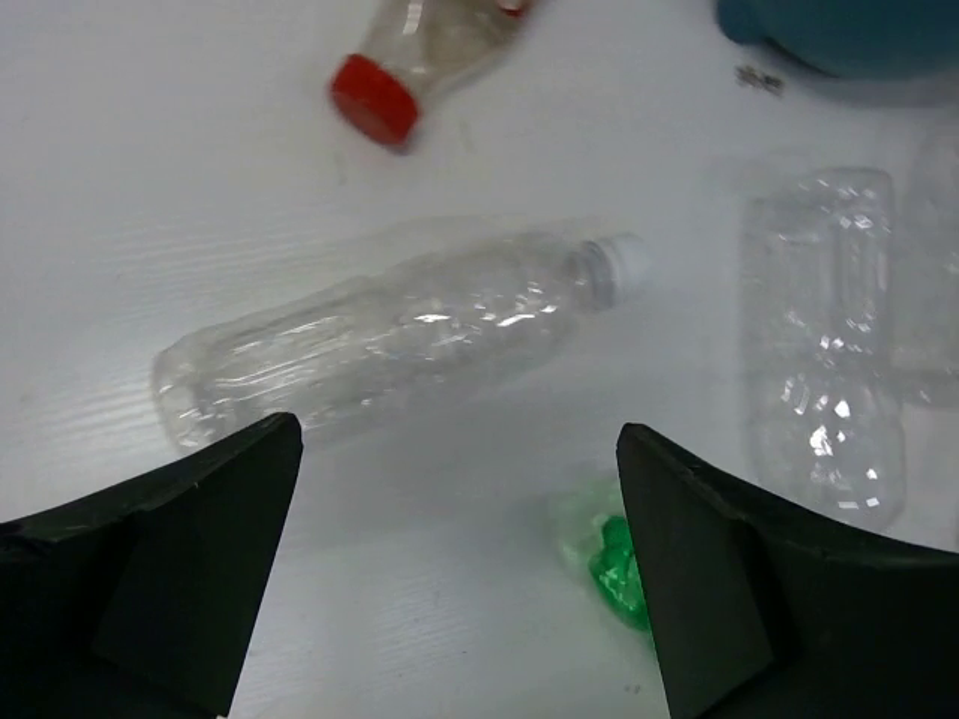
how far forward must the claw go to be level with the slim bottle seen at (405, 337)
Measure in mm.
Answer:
About 107 millimeters.
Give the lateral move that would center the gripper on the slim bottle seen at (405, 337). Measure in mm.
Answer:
30 millimeters left.
